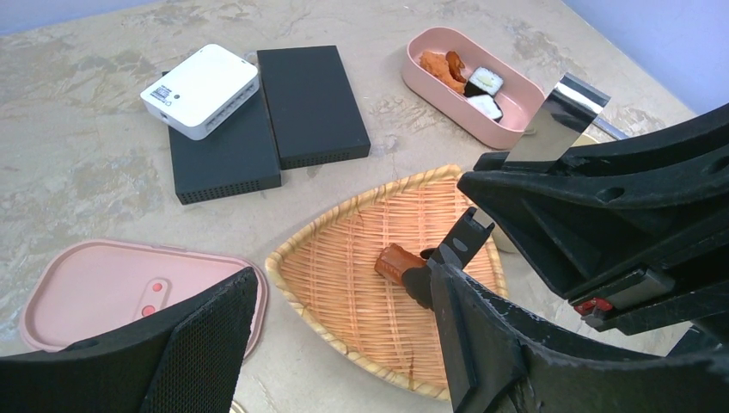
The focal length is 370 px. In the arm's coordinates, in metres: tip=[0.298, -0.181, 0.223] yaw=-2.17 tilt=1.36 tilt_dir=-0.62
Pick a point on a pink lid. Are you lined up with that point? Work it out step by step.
Pink lid: pixel (110, 281)
Spot straight below the gripper: (331, 343)
Gap right in the image: about -0.193 m
Gap up in the image: about 0.051 m
Image right, in the arm's axes = (cos(yaw), sin(yaw)) = (cos(-2.17), sin(-2.17)) = (-0.564, -0.826)
Image up, in the arm's axes = (-sin(yaw), cos(yaw)) = (0.826, -0.564)
Move = gap right * image right + gap up * image up = -0.193 * (-0.564, -0.826) + 0.051 * (0.826, -0.564) = (0.151, 0.131) m
Target = tip + move = (0.298, -0.181) + (0.151, 0.131) = (0.449, -0.050) m
Length of the move = sqrt(0.151^2 + 0.131^2) = 0.200 m
Lined up (within 0.02 m)? 0.200 >= 0.02, so no
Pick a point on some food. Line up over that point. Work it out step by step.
Food: pixel (484, 103)
Spot straight below the gripper: (331, 343)
Gap right in the image: about 0.176 m
Gap up in the image: about 0.292 m
Image right, in the arm's axes = (cos(yaw), sin(yaw)) = (cos(-2.17), sin(-2.17)) = (-0.564, -0.826)
Image up, in the arm's axes = (-sin(yaw), cos(yaw)) = (0.826, -0.564)
Move = gap right * image right + gap up * image up = 0.176 * (-0.564, -0.826) + 0.292 * (0.826, -0.564) = (0.142, -0.310) m
Target = tip + move = (0.298, -0.181) + (0.142, -0.310) = (0.440, -0.491) m
Length of the move = sqrt(0.142^2 + (-0.310)^2) = 0.341 m
Lined up already (within 0.02 m)? 0.341 >= 0.02, so no
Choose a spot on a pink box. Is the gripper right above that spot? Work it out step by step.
Pink box: pixel (520, 98)
Spot straight below the gripper: (331, 343)
Gap right in the image: about 0.236 m
Gap up in the image: about 0.322 m
Image right, in the arm's axes = (cos(yaw), sin(yaw)) = (cos(-2.17), sin(-2.17)) = (-0.564, -0.826)
Image up, in the arm's axes = (-sin(yaw), cos(yaw)) = (0.826, -0.564)
Move = gap right * image right + gap up * image up = 0.236 * (-0.564, -0.826) + 0.322 * (0.826, -0.564) = (0.133, -0.377) m
Target = tip + move = (0.298, -0.181) + (0.133, -0.377) = (0.431, -0.558) m
Length of the move = sqrt(0.133^2 + (-0.377)^2) = 0.400 m
Lined up (within 0.02 m)? 0.400 >= 0.02, so no
